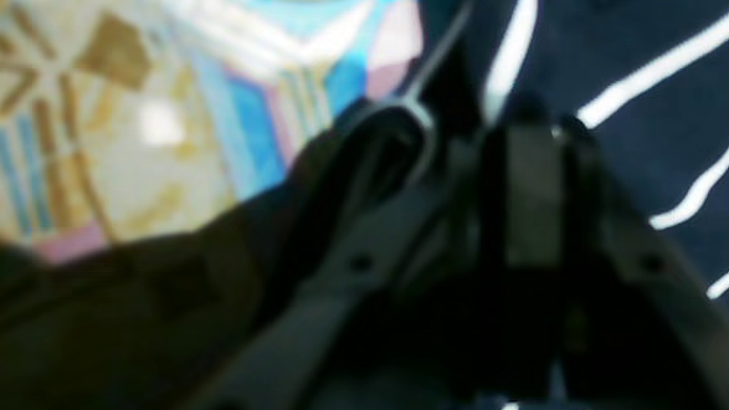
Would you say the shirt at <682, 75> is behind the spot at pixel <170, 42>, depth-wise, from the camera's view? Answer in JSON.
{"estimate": true}

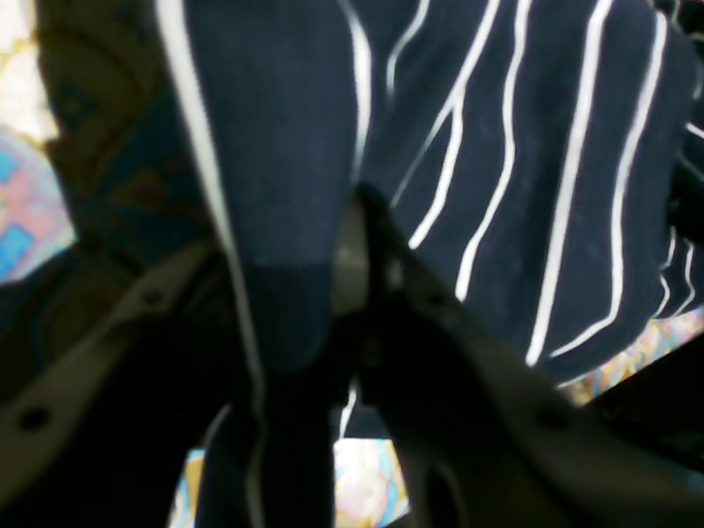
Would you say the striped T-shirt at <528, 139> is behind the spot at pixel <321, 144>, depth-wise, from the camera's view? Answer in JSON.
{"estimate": true}

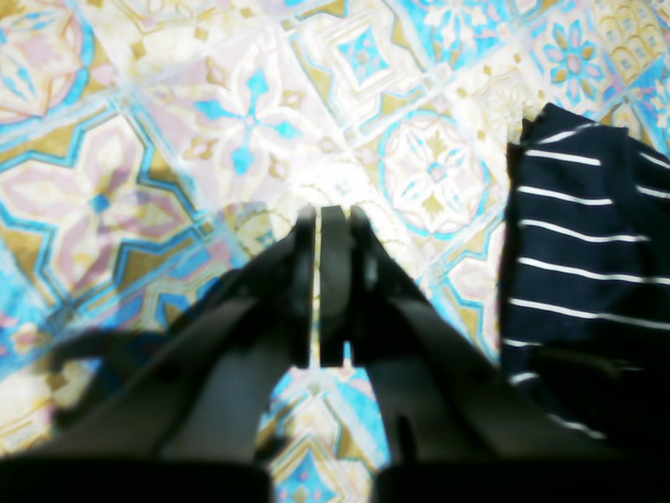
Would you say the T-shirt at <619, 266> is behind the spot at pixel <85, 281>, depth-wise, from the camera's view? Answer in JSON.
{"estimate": true}

